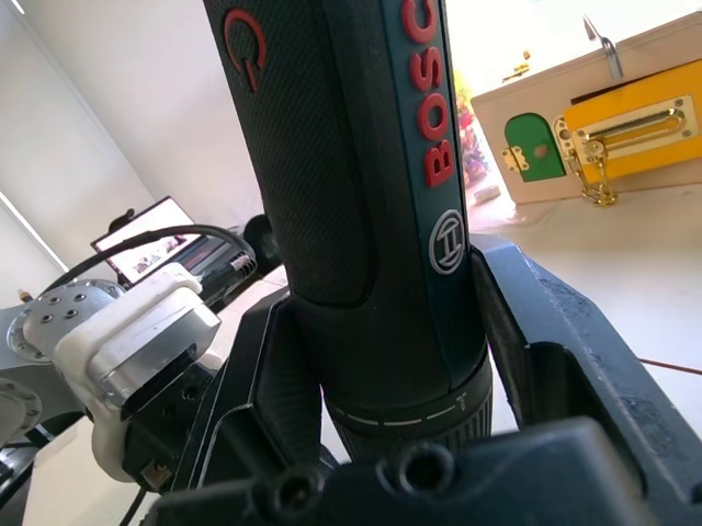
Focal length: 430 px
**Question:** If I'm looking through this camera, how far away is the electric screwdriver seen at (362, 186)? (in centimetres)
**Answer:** 6.0

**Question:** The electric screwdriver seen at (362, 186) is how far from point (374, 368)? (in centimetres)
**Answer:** 3.3

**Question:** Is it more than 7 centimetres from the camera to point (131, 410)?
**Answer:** yes

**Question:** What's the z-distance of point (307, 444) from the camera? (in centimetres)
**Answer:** 7.6

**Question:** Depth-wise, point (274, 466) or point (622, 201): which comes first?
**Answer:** point (274, 466)

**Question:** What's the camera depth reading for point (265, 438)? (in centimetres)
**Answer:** 6.3

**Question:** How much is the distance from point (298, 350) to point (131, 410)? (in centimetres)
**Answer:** 11.2

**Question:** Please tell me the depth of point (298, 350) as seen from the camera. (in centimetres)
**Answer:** 8.1

